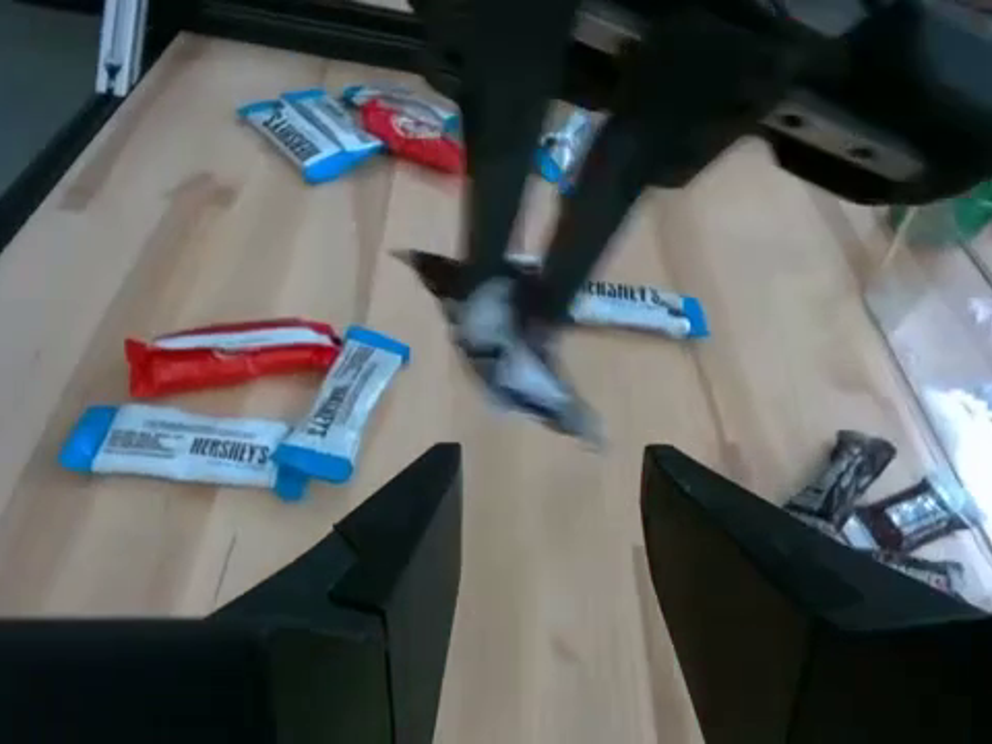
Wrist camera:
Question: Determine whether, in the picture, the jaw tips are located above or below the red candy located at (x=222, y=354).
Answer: below

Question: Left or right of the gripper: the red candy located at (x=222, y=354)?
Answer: left

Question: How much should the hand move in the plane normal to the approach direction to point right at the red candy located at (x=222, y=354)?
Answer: left by 14.0 centimetres / down by 4.6 centimetres

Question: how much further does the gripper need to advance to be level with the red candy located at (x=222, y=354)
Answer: 19.1 centimetres

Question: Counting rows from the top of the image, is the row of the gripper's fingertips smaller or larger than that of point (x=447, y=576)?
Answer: smaller

